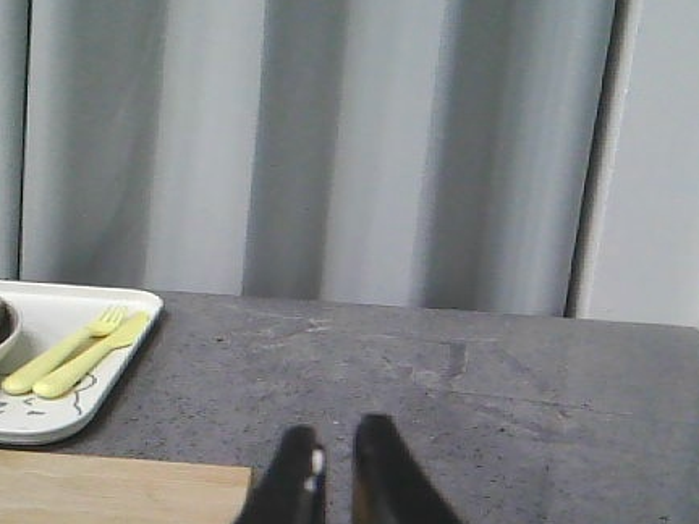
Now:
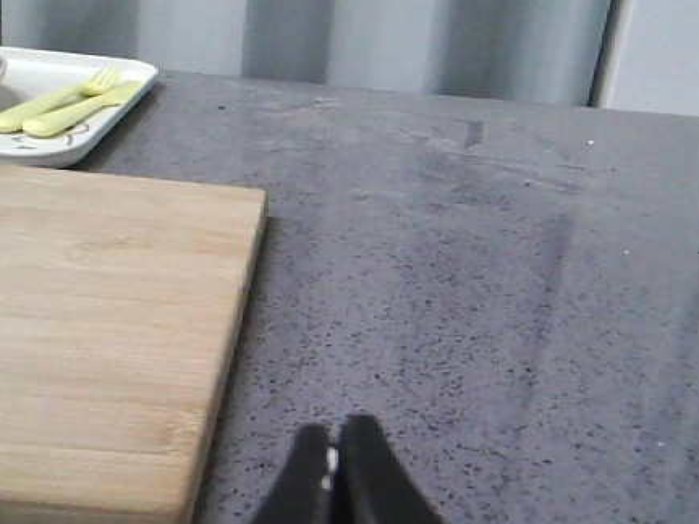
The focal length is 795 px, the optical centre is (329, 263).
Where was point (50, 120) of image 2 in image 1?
[59, 378]
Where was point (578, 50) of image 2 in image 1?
[554, 267]
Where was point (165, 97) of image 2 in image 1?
[169, 329]
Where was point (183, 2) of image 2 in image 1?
[188, 227]
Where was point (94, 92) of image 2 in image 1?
[103, 334]
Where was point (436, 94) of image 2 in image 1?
[421, 307]
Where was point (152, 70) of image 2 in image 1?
[158, 301]
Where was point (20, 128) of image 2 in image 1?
[31, 389]
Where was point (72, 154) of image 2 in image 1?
[75, 426]
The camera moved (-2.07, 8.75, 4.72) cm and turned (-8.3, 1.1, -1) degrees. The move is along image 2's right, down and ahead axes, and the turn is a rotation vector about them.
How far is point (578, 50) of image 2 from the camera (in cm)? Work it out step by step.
In image 1: (554, 267)
Lens distortion: small
Corrected for the turn = (554, 267) rotated by (8.3, -1.1, 1) degrees = (541, 155)
Parallax in y = 155 - 50 = 105 px
Pixels from centre = 155 - 263 = -108 px
Depth = (focal length * move down - pixels from centre * move ahead) / parallax = (795 * 8.75 - (-108) * 4.72) / 105 = (6956.25 - (-509.76)) / 105 = 7466.01 / 105 = 71.1 cm
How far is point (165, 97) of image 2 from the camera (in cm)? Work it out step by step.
In image 1: (169, 329)
Lens distortion: small
Corrected for the turn = (169, 329) rotated by (8.3, -1.1, 1) degrees = (153, 211)
Parallax in y = 211 - 97 = 114 px
Pixels from centre = 211 - 263 = -52 px
Depth = (focal length * move down - pixels from centre * move ahead) / parallax = (795 * 8.75 - (-52) * 4.72) / 114 = (6956.25 - (-245.44)) / 114 = 7201.69 / 114 = 63.2 cm
